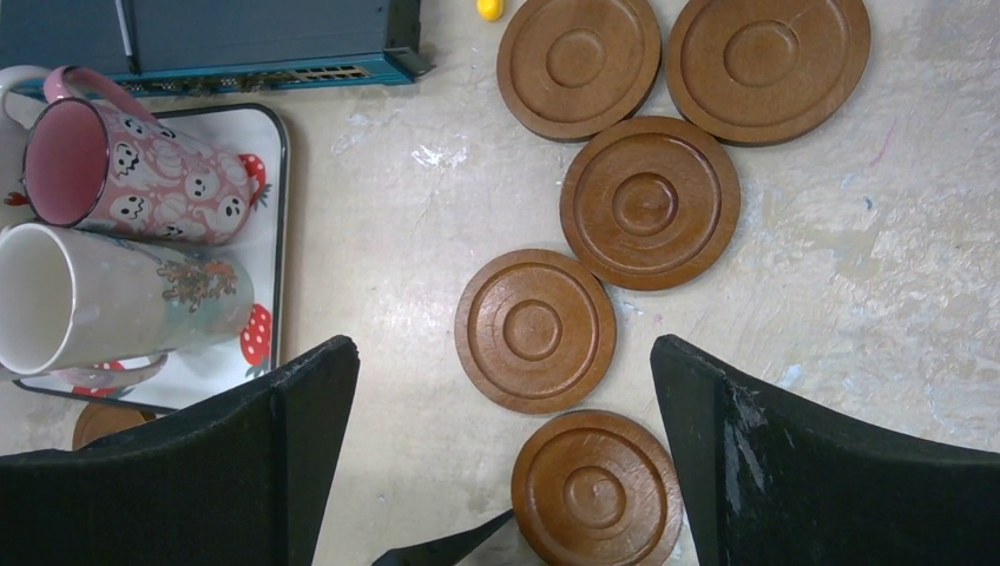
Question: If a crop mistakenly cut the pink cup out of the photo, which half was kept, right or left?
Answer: right

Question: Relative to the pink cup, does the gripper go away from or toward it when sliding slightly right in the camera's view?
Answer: away from

